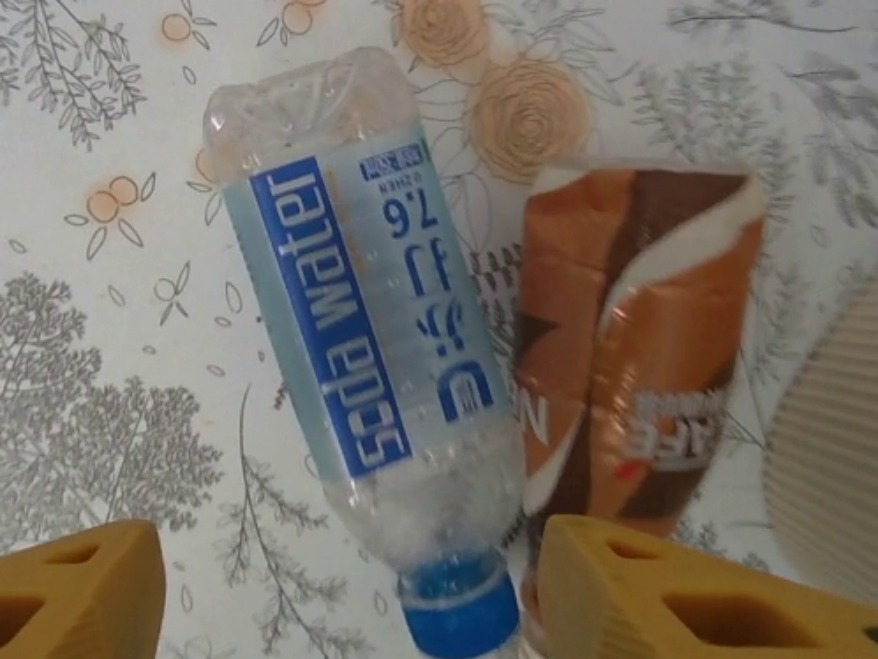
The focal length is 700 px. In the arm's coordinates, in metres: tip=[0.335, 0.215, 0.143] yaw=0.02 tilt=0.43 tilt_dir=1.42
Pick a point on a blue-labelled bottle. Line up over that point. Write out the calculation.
Blue-labelled bottle: at (319, 159)
Going straight down, the gripper lands at: (328, 434)
Offset right in the image ≈ -0.002 m
Offset up in the image ≈ 0.063 m
Image right, in the arm's axes = (cos(yaw), sin(yaw)) = (cos(0.02), sin(0.02)) = (1.000, 0.020)
Image up, in the arm's axes = (-sin(yaw), cos(yaw)) = (-0.020, 1.000)
Move = offset right × image right + offset up × image up = -0.002 × (1.000, 0.020) + 0.063 × (-0.020, 1.000) = (-0.003, 0.063) m
New position = tip + move = (0.335, 0.215) + (-0.003, 0.063) = (0.332, 0.278) m
Distance to move = √((-0.003)² + 0.063²) = 0.063 m
Lined up before moving (within 0.02 m)? 0.063 ≥ 0.02, so no
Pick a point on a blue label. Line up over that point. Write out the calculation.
Blue label: at (293, 196)
Going straight down, the gripper lands at: (328, 434)
Offset right in the image ≈ -0.008 m
Offset up in the image ≈ 0.055 m
Image right, in the arm's axes = (cos(yaw), sin(yaw)) = (cos(0.02), sin(0.02)) = (1.000, 0.020)
Image up, in the arm's axes = (-sin(yaw), cos(yaw)) = (-0.020, 1.000)
Move = offset right × image right + offset up × image up = -0.008 × (1.000, 0.020) + 0.055 × (-0.020, 1.000) = (-0.009, 0.055) m
New position = tip + move = (0.335, 0.215) + (-0.009, 0.055) = (0.326, 0.270) m
Distance to move = √((-0.009)² + 0.055²) = 0.056 m
Lined up before moving (within 0.02 m)? 0.056 ≥ 0.02, so no
